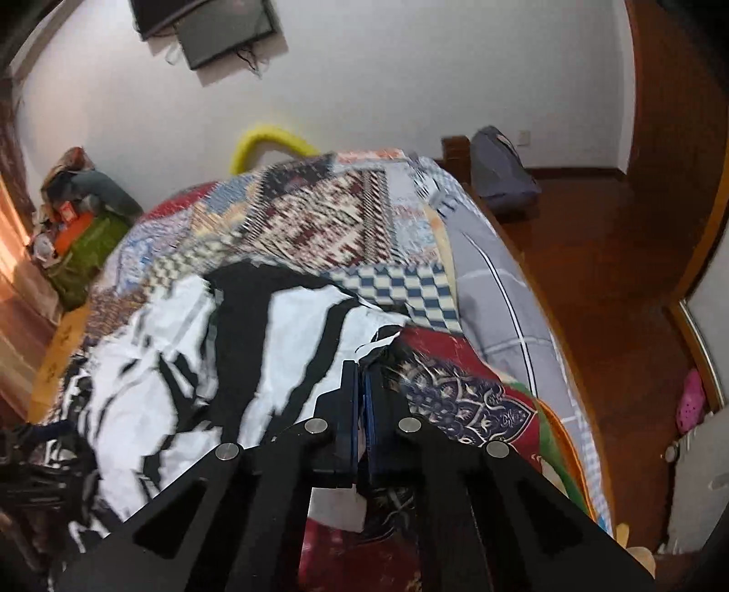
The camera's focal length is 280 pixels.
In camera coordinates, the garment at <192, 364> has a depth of one hundred ninety-five millimetres.
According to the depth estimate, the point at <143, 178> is one thousand one hundred twenty-six millimetres from the camera.
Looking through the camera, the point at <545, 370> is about two hundred twenty-three millimetres away.
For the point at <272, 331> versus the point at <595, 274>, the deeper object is the point at <595, 274>.
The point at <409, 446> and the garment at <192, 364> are one hundred ninety-two millimetres apart.
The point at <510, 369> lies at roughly two hundred twenty-six millimetres from the camera.
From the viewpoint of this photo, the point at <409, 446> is seventy-three millimetres away.
